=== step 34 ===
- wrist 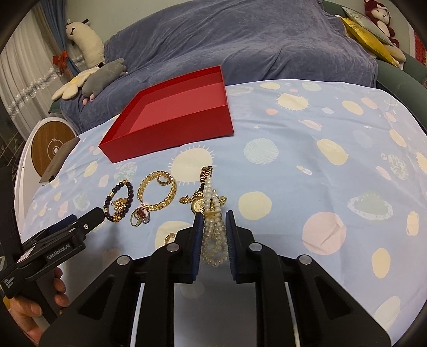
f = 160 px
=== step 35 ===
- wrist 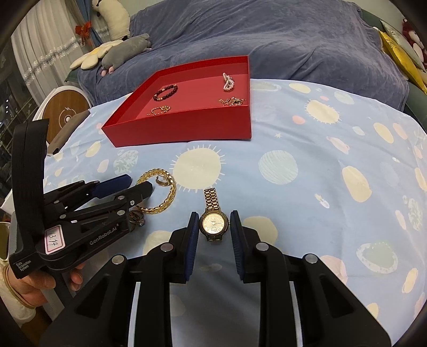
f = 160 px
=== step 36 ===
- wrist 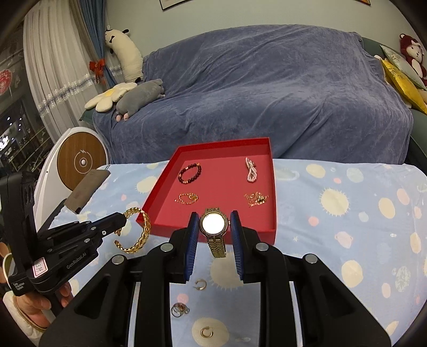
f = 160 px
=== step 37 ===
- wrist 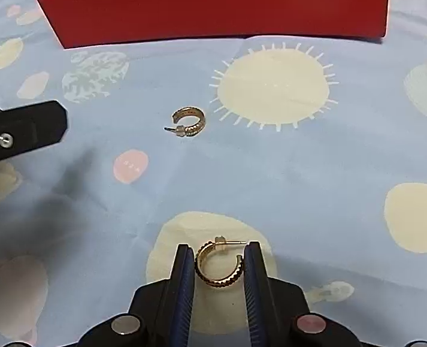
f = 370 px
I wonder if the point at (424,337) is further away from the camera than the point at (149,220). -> no
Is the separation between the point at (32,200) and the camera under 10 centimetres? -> no
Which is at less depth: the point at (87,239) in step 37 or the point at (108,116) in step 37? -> point at (87,239) in step 37
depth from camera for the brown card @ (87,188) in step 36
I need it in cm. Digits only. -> 46.8
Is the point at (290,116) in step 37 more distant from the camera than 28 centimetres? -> no
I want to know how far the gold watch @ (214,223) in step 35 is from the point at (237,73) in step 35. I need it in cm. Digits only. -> 35.3
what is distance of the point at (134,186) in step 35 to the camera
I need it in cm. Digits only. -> 16.2
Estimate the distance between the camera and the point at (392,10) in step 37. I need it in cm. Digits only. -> 21.3
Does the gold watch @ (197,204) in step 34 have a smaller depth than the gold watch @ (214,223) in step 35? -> no
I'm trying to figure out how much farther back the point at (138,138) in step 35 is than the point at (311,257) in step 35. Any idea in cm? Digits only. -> 16.9
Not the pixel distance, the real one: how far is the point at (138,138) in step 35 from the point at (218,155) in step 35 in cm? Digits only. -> 13.2
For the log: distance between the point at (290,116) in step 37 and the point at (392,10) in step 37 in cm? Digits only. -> 12.3
